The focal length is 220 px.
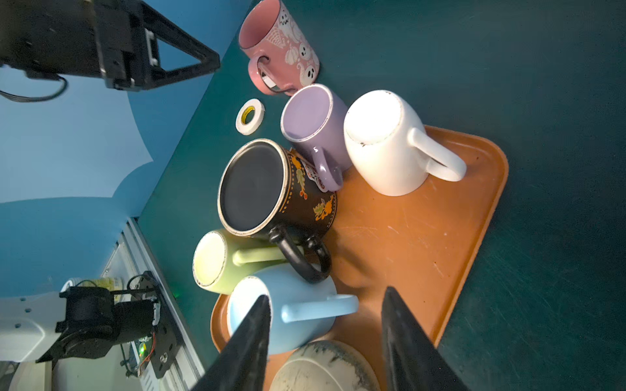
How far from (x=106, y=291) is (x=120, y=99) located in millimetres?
393

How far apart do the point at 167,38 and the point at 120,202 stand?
0.56 metres

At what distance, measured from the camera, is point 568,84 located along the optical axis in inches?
8.43

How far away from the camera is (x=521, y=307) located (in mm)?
188

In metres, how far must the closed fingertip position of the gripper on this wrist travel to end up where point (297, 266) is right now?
0.13

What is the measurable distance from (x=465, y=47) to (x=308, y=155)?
0.24 m

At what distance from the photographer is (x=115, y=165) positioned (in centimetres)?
54.2

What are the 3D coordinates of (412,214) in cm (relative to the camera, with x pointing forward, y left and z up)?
(25.1, -11.3, -3.3)

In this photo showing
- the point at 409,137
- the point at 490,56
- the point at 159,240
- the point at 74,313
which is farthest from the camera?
the point at 159,240

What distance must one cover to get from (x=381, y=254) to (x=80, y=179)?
0.68m

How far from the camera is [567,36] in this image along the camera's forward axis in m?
0.23

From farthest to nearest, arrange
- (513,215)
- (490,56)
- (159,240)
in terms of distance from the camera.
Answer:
(159,240) > (490,56) > (513,215)

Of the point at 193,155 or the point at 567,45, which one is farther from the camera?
the point at 193,155

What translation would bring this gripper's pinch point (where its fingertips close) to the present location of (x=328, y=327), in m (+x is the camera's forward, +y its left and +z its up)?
(0.154, -0.016, -0.102)

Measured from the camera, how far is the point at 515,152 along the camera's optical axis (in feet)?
0.72

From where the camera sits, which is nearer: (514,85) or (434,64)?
(514,85)

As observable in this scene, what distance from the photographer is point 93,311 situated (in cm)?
32.9

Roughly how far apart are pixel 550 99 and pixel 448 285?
201 millimetres

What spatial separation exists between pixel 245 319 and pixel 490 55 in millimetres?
350

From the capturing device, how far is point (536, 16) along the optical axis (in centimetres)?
24.6

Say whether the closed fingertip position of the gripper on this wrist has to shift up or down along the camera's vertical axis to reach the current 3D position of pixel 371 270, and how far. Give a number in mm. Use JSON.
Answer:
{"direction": "down", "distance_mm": 44}

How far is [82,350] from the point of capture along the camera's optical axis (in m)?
0.31

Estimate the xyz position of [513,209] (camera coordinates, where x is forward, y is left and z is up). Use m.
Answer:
(0.208, -0.190, -0.024)

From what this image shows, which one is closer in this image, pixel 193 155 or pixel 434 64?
pixel 434 64

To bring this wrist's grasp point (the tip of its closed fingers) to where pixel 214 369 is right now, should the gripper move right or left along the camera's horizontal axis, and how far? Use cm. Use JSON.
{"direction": "left", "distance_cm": 2.8}

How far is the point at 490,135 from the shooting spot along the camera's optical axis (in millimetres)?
236

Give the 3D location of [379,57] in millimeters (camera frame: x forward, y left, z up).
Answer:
(342, -102, 182)
